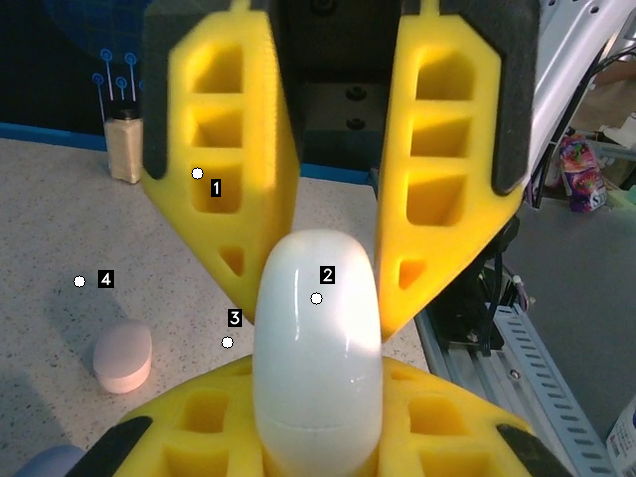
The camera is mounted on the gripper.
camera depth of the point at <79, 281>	38.2 cm.
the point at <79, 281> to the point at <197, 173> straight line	37.5 cm.
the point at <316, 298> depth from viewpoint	5.7 cm.
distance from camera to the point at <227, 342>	34.9 cm.
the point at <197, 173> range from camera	7.8 cm.
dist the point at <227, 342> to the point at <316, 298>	31.5 cm.
